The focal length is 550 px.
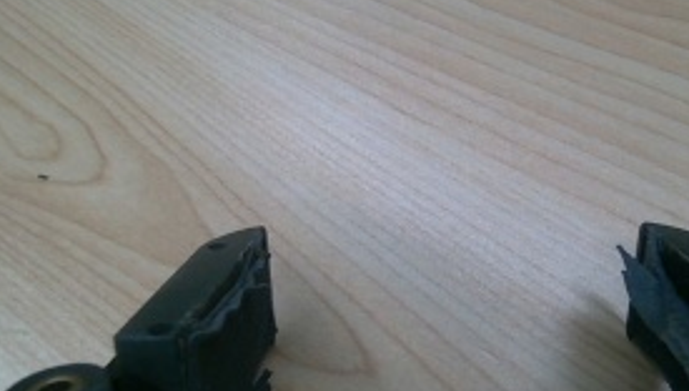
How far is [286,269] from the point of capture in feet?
0.374

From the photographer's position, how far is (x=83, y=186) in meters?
0.130

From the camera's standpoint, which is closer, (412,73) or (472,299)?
(472,299)

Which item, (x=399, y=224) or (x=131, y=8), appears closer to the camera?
(x=399, y=224)

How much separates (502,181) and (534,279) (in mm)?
25

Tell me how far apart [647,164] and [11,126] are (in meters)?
0.152

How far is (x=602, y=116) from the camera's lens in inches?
5.07

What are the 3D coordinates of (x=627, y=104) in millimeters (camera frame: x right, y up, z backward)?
(71, 23, -130)

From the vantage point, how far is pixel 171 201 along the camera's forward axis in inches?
4.94

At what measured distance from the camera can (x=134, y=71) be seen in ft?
0.489

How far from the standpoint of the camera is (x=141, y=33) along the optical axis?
0.157 meters

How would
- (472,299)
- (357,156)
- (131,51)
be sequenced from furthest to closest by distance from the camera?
1. (131,51)
2. (357,156)
3. (472,299)

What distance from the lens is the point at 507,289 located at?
0.107 metres

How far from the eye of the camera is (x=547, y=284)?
0.350 feet

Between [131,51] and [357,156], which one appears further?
[131,51]

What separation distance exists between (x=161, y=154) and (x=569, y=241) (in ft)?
0.312

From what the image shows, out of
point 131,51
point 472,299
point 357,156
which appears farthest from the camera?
point 131,51

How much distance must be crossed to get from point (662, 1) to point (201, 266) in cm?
14.7

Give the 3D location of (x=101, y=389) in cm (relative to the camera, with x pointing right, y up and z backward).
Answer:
(-2.7, -2.2, -6.3)

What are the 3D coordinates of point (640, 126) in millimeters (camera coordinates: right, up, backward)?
(72, 17, -126)

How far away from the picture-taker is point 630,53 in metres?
0.139

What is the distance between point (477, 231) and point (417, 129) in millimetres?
31

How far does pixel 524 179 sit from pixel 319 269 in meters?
0.051
